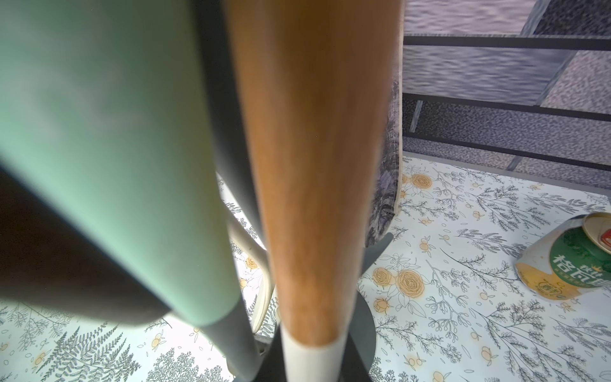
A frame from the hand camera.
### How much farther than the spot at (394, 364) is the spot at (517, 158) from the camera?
roughly 6.6 inches

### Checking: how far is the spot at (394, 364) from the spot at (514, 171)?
roughly 17.7 inches

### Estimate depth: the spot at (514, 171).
roughly 17.9 inches

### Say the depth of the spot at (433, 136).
roughly 19.0 inches

